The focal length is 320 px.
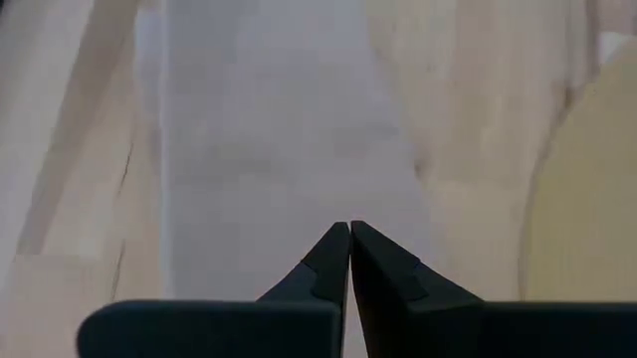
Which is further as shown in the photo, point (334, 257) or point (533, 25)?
point (533, 25)

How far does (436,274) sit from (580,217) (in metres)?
0.161

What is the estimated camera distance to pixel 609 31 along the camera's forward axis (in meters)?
0.198

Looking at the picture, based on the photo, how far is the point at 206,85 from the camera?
7.28 inches

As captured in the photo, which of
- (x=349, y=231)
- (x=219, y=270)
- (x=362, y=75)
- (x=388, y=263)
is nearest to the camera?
(x=388, y=263)

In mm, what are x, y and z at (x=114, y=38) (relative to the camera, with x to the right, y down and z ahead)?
(-122, -85, 188)

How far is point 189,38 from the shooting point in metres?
0.190

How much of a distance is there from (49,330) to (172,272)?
66mm

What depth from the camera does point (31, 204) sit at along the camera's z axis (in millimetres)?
170

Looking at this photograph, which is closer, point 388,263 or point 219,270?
point 388,263

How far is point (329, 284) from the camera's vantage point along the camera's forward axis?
6.3 centimetres

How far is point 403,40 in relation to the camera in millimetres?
193

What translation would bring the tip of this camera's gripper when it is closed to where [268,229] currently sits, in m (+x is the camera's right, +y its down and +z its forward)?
(-0.038, 0.006, 0.062)

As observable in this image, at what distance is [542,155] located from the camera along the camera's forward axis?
0.598 feet

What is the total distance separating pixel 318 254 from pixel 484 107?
156mm

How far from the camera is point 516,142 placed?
0.183 m

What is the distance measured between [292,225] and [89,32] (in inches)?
6.54

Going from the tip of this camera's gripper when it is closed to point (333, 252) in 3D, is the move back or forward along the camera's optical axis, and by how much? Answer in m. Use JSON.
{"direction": "back", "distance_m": 0.030}

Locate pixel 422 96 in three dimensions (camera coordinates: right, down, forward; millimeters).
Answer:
(59, -50, 187)

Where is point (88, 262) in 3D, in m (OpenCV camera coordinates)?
(-0.122, 0.042, 0.166)

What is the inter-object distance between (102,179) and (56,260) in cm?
4.7

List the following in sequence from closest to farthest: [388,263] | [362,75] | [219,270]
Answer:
[388,263] → [219,270] → [362,75]

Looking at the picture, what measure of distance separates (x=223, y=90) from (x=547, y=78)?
0.192 meters

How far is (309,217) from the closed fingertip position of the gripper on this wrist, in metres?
0.066

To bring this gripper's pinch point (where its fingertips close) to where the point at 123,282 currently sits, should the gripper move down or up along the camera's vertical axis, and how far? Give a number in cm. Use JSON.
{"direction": "down", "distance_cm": 3.3}

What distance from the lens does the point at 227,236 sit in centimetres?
17.0

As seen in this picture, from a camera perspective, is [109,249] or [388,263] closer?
[388,263]
